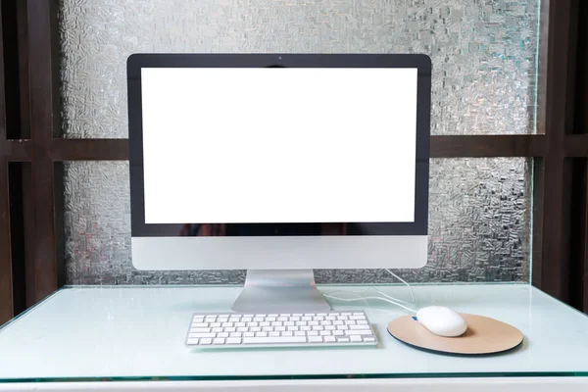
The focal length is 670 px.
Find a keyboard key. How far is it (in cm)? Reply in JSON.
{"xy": [274, 340], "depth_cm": 98.3}
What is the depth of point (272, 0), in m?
1.351
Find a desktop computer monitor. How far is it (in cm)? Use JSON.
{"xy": [277, 166], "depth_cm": 114.8}
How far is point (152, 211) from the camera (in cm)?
114.9
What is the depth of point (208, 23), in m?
1.350
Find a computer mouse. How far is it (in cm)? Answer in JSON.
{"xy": [442, 320], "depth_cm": 103.1}
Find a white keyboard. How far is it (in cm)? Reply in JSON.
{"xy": [280, 329], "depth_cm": 101.2}
